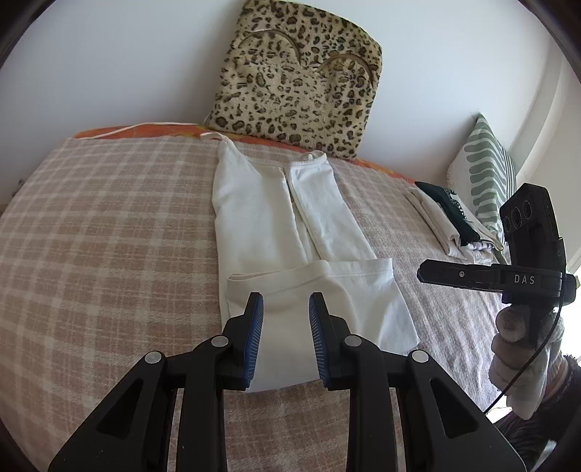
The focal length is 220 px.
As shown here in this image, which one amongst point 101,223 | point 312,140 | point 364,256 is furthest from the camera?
point 312,140

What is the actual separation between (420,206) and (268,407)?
48.9cm

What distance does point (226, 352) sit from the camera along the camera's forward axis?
7.0cm

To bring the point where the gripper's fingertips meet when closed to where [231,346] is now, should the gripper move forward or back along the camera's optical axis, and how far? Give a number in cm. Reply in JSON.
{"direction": "back", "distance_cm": 5.8}

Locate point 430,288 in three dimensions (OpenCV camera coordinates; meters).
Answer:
(0.208, 0.068, 0.275)

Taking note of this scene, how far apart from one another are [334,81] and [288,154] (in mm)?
217

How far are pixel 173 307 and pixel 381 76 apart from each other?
686 millimetres

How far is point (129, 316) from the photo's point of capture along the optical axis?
138 mm

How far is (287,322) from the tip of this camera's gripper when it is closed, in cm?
4.4

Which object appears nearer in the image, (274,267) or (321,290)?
(321,290)

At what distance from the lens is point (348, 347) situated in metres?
0.07

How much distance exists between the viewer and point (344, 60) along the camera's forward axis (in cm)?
37.1

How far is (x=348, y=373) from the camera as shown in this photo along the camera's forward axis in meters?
0.07

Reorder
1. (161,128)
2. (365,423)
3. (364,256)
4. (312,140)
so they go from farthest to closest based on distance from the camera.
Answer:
(312,140), (161,128), (364,256), (365,423)

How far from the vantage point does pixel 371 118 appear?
550 mm

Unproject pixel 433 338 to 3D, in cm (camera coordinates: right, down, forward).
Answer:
(17.8, 11.8, 21.3)

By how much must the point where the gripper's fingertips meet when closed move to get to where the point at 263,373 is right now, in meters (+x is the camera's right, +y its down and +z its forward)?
(-0.017, 0.057, 0.006)

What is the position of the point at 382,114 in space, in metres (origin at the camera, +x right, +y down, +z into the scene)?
(0.284, -0.379, 0.546)

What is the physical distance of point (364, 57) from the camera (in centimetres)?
36.4

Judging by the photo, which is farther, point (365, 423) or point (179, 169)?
point (179, 169)

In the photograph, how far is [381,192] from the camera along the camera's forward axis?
17.21 inches

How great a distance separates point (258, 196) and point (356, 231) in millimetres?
137

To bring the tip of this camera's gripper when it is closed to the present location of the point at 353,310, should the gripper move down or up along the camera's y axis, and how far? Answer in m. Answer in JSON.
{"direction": "down", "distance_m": 0.026}

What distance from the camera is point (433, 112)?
551mm

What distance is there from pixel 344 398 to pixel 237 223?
19.5 cm

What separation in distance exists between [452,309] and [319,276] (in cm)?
24.3
